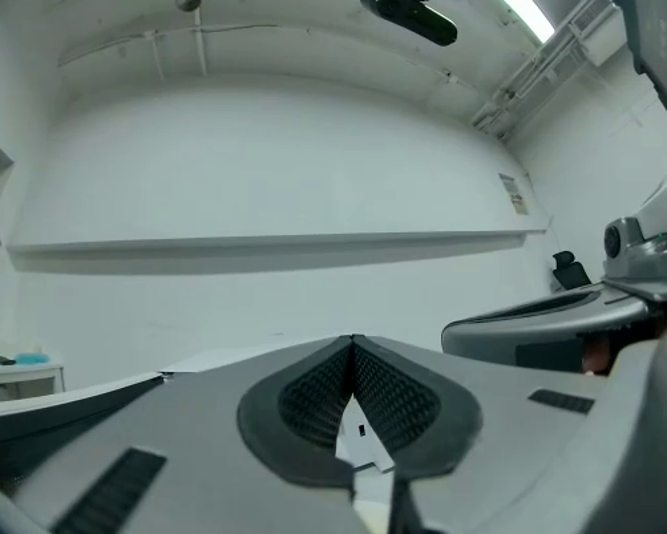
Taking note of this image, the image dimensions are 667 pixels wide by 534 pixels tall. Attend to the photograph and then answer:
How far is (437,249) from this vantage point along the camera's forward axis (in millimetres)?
1363

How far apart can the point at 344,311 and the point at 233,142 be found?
1202mm

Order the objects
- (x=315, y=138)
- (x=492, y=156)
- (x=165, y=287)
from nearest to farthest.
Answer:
(x=165, y=287)
(x=315, y=138)
(x=492, y=156)

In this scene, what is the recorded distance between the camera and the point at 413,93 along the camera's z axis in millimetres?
1516

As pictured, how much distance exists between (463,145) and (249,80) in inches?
83.99

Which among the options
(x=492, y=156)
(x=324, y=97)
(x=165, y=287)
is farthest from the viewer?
(x=492, y=156)

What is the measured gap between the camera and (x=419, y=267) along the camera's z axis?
128.5 centimetres

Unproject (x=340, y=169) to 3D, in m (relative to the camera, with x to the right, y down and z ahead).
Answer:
(0.041, -0.605, 1.147)

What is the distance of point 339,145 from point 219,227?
2.997 ft

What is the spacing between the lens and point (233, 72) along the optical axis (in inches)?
44.89

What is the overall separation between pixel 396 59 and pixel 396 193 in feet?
4.437

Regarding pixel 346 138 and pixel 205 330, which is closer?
pixel 205 330

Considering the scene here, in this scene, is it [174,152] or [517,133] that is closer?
[174,152]

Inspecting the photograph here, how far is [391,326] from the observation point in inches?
45.20

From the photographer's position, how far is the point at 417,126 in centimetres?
147.6

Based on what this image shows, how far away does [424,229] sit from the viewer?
119.6cm

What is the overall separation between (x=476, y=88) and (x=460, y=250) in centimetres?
187.9

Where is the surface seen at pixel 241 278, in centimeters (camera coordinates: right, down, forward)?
(-48.4, 6.6, 101.6)

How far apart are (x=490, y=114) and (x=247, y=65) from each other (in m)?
2.766

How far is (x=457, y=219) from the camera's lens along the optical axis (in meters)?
1.302

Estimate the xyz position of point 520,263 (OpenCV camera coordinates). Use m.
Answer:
(1.930, 0.023, 1.608)

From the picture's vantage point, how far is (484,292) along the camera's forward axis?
138.6 centimetres
